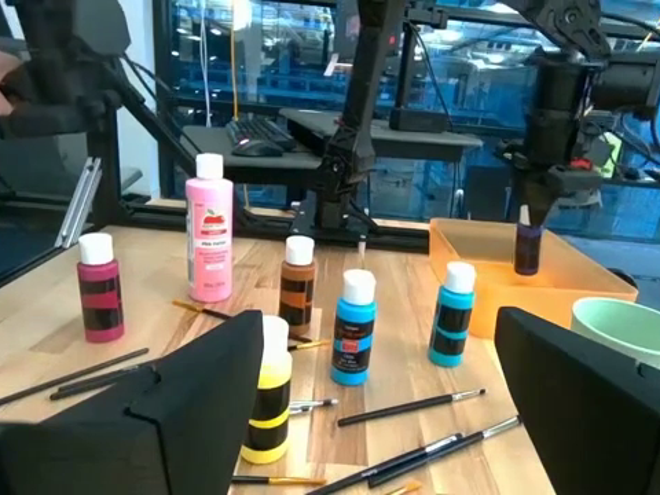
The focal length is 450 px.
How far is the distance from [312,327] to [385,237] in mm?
309

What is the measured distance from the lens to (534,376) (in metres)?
0.09

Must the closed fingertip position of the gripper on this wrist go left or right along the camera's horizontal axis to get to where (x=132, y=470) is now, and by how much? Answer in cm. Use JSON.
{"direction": "left", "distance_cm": 3.7}

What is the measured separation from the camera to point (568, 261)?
59.5 centimetres

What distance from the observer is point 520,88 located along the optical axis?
327.5 centimetres

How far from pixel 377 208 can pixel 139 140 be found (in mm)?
1995

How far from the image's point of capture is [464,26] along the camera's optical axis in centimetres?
318.3

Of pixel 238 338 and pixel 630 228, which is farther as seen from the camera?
pixel 630 228

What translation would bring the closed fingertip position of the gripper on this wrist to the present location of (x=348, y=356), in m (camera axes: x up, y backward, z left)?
(-0.075, -0.270, -0.002)

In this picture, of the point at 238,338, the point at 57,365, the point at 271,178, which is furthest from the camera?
the point at 271,178

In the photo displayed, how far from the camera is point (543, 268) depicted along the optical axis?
0.65m

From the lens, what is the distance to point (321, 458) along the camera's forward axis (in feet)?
1.02

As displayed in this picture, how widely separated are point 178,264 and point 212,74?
2.92m

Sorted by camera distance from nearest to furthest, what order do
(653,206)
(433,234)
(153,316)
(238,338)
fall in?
(238,338) < (153,316) < (433,234) < (653,206)

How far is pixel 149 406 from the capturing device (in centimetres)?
6.1

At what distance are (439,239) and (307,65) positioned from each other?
9.192 feet

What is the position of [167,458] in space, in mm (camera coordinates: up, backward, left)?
(-28, -60, 22)

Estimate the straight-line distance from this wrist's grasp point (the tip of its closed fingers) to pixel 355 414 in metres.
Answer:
0.27

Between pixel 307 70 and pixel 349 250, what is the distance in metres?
2.71

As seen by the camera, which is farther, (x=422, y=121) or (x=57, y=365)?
(x=422, y=121)

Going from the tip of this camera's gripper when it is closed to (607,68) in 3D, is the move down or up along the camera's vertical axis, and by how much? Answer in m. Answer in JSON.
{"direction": "up", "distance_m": 0.219}

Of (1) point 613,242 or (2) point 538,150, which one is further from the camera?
(1) point 613,242

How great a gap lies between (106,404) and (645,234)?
4293 millimetres

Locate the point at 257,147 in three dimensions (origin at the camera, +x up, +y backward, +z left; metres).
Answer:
(0.253, -1.137, 0.182)

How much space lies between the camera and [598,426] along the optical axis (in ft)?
0.23

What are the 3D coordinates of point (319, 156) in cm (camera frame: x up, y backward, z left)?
(23.9, -116.7, 2.6)

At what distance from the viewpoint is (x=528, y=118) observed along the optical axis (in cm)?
54.8
